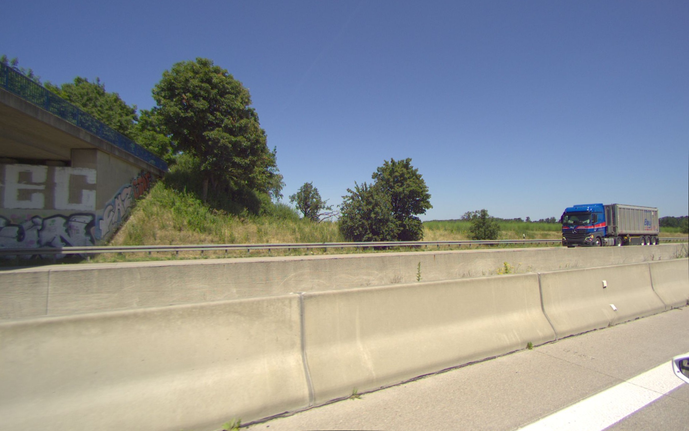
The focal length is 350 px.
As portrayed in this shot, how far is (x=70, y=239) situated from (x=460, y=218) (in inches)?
1699

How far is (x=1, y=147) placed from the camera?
57.6ft

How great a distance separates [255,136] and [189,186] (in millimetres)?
6784

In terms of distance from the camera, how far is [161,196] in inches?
1027

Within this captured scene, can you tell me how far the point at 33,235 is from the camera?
749 inches

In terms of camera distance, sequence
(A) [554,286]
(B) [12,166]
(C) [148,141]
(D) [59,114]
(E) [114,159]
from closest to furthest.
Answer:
1. (A) [554,286]
2. (D) [59,114]
3. (B) [12,166]
4. (E) [114,159]
5. (C) [148,141]

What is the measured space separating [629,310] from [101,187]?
2508 cm

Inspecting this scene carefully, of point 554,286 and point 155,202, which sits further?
point 155,202

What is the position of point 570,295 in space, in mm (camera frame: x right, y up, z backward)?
(3311, -1105, -5231)

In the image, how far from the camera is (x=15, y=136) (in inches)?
627

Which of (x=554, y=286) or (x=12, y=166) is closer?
(x=554, y=286)

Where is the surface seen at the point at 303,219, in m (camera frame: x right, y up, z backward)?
(-4.44, -0.12, -35.89)

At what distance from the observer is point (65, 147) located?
64.1 feet

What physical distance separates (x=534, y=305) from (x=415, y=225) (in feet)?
98.8

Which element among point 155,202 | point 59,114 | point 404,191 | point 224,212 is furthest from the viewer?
point 404,191

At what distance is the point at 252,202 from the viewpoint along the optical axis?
34.5 metres

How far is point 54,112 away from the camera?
1655cm

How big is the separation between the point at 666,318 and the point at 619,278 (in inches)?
31.8

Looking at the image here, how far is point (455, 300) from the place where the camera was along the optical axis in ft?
13.0

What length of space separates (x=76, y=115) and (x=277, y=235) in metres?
14.5

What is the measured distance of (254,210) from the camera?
3388 cm

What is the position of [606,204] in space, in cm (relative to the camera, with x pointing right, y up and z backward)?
(2369, 117, -3228)

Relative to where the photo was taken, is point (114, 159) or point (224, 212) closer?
point (114, 159)
